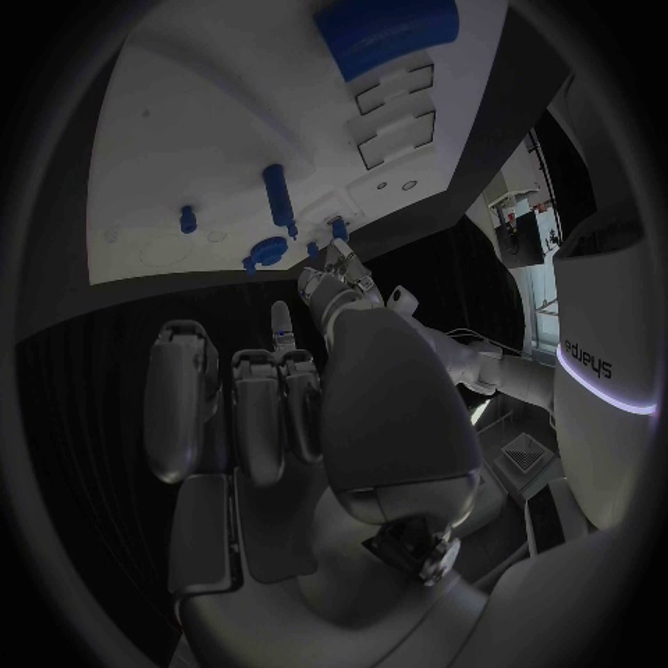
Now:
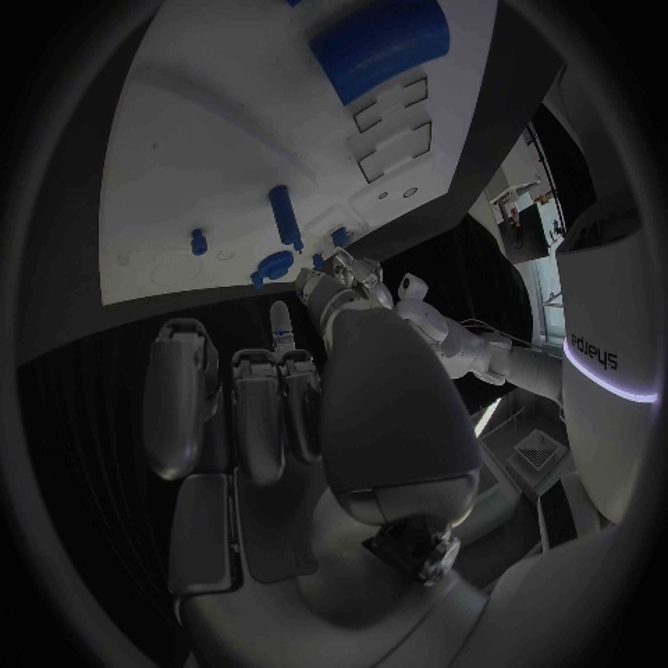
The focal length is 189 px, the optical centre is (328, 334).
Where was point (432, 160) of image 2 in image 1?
[433, 153]
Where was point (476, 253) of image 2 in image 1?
[472, 255]
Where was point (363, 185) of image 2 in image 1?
[362, 173]
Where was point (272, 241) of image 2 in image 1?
[265, 224]
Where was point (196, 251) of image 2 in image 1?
[185, 229]
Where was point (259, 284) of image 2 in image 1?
[251, 270]
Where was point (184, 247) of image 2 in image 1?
[173, 224]
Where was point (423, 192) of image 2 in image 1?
[423, 187]
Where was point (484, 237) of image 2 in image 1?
[481, 239]
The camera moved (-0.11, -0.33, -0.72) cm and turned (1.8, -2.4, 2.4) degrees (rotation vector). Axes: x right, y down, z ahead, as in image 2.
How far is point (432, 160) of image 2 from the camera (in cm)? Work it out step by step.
Match in image 1: (433, 153)
Lens distortion: too large to triangulate
Depth by eye ~ 18.3 cm
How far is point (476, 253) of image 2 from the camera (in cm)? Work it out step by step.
Match in image 1: (472, 255)
Lens distortion: too large to triangulate
Depth by eye ~ 117.7 cm
